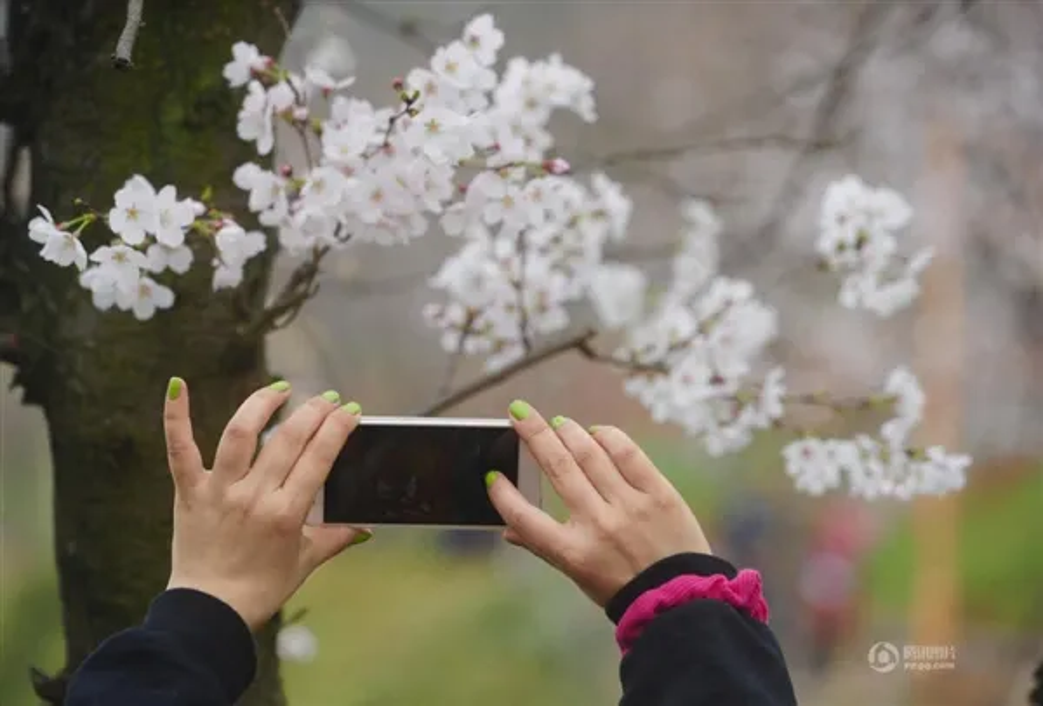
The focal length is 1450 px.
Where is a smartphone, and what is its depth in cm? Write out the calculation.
Position in the image: (423, 473)
Endpoints: (322, 489), (532, 461)
Size in the image = sqrt((532 - 322)^2 + (489 - 461)^2) = 212 px
Physical size ≈ 13.2 cm
Depth = focal length * physical size / size in the image = 1450 * 13.2 / 212 = 90.3 cm
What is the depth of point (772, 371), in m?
1.20
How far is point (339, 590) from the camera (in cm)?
117.9
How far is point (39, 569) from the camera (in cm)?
115.5
